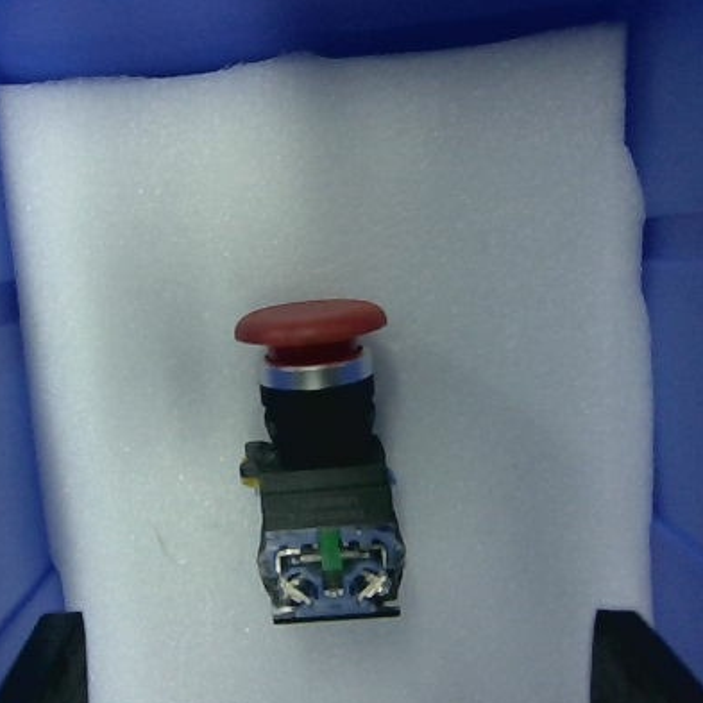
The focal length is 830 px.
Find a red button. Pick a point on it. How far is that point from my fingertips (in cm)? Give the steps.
Where the fingertips would meet: at (346, 628), depth ≈ 16.0 cm
Red button: at (310, 331), depth ≈ 19.8 cm
Forward = object depth − fingertip depth = 19.8 − 16.0 = 3.8 cm
Right of the fingertips ≈ -0.6 cm
Down from the fingertips ≈ -5.7 cm
Straight-line distance = √(forward² + right² + down²) = √(3.8² + (-0.6)² + (-5.7)²) = 6.9 cm
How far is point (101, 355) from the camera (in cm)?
23.3
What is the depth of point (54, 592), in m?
0.234
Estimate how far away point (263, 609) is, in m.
0.239
